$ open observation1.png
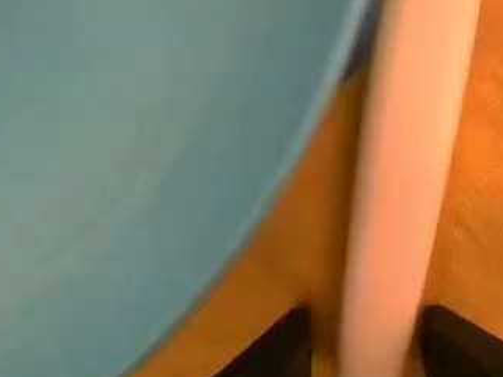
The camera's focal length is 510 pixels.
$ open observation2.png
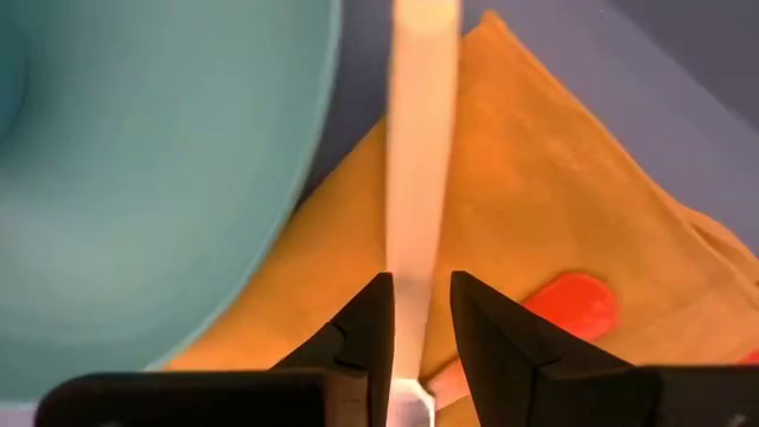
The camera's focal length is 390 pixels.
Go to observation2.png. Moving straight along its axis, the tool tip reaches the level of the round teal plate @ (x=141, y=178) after 4 cm.
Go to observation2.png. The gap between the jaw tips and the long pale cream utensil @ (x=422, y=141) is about 4 cm.
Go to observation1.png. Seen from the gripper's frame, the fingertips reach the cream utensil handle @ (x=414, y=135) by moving 1 cm right, 4 cm up and 0 cm back.
